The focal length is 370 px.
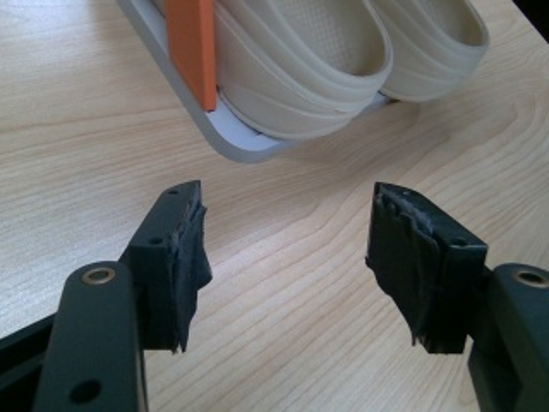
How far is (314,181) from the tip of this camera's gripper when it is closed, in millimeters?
113

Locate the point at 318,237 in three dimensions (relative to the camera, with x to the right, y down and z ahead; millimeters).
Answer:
(23, 17, 206)

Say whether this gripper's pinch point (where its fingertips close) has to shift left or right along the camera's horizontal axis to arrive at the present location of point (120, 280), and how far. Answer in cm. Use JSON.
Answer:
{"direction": "left", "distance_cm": 3.1}

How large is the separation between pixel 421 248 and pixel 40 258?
5.37 inches

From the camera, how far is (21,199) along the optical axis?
14.5 centimetres

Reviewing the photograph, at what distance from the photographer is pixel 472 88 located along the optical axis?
1.191 ft

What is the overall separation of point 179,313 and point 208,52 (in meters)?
0.137

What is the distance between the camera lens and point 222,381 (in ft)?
0.499

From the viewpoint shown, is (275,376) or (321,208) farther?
(321,208)

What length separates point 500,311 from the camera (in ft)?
0.219

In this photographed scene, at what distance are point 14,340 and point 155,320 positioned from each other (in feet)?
0.082

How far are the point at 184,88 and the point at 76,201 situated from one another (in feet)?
0.270

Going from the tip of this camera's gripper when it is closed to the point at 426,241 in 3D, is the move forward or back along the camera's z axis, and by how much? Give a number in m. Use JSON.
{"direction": "back", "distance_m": 0.033}

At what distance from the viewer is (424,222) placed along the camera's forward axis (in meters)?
0.083

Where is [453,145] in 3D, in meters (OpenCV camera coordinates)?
(0.143, -0.049, 0.307)

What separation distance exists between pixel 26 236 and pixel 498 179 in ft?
1.089

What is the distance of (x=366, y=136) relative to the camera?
26.1 centimetres

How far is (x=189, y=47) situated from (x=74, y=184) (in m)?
0.085

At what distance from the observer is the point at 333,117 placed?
191 millimetres

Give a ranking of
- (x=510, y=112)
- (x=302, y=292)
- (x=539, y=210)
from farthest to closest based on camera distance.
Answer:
(x=510, y=112), (x=539, y=210), (x=302, y=292)

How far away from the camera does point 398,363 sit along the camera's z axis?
0.196m

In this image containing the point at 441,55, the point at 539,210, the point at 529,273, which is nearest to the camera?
the point at 529,273

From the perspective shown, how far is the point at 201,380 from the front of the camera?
0.149 m

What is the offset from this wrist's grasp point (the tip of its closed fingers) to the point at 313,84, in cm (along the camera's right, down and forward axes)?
(1.5, -5.8, 6.1)

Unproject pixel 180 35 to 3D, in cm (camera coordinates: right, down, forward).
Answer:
(-4.6, -8.4, 18.0)

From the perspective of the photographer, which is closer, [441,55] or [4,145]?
[4,145]

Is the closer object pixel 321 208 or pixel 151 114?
pixel 151 114
